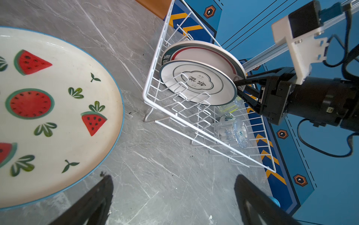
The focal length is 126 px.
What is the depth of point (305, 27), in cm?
16.0
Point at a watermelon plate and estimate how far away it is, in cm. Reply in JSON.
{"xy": [58, 109], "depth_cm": 17.6}
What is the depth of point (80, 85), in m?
0.202
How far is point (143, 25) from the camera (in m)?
0.382
